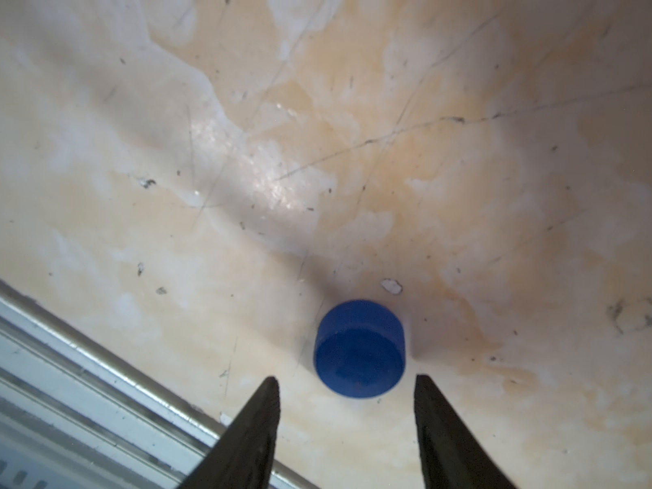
Estimate the camera's range to the blue cap at x=361, y=350. (in inches) Reply in plain English.
The depth of the blue cap at x=361, y=350 is 3 inches.
How far away does point x=201, y=292 sit from the point where this was shot? (in inches) Reply in plain English.
Point x=201, y=292 sits 4 inches from the camera.
How much deeper does point x=313, y=433 sit in the image than point x=303, y=131? (in inches) Reply in plain English.
Point x=313, y=433 is more remote from the camera than point x=303, y=131 by 2 inches.
Report the depth value at point x=67, y=308. (in inches) Reply in plain English.
Point x=67, y=308 lies at roughly 5 inches from the camera.
Please report the distance between the lens and point x=287, y=162. (in inches) Reply in plain English.
Point x=287, y=162 lies at roughly 3 inches from the camera.
Could you estimate how far point x=569, y=247 is from the camera? (in inches) Reply in plain English.
Point x=569, y=247 is at a depth of 3 inches.
Could you estimate how far point x=84, y=280 is from the camera? (in inches) Reply in plain English.
The distance from the camera to point x=84, y=280 is 4 inches.
